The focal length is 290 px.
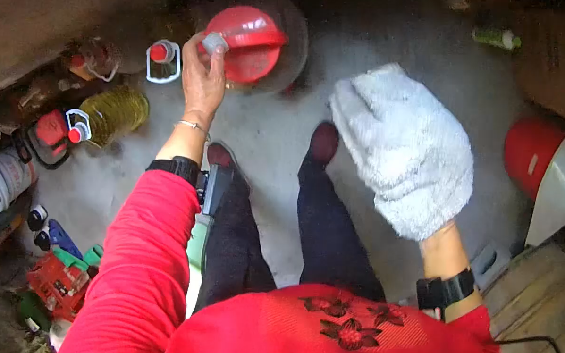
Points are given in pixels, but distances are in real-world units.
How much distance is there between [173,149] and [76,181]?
1062 millimetres

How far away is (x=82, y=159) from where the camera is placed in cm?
100.6

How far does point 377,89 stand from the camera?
0.38m

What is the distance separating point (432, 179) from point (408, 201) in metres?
0.04

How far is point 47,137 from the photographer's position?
77.2 cm

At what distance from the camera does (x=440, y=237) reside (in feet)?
1.07

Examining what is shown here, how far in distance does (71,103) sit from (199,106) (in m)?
0.70

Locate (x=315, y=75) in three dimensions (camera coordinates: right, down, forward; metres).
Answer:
(0.108, -0.316, 0.876)

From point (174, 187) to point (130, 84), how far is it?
2.387 ft

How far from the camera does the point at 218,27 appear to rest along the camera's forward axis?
0.46 metres

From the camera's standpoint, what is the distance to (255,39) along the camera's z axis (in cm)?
46.8

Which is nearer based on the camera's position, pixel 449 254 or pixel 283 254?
pixel 449 254

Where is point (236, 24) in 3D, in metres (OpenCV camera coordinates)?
(-0.076, -0.270, 0.460)

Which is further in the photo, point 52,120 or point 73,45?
point 52,120

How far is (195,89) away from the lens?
373 mm

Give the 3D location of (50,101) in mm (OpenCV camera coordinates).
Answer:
(-767, -248, 716)

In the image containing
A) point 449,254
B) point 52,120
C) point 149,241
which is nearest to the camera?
point 149,241

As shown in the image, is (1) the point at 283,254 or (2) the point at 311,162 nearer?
(2) the point at 311,162

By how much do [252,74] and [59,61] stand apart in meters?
0.66

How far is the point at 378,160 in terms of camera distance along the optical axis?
34.5cm

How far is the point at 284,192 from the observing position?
1056mm

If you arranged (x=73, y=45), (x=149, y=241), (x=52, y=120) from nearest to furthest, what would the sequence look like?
(x=149, y=241), (x=73, y=45), (x=52, y=120)

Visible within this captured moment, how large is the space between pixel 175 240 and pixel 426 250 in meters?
0.31
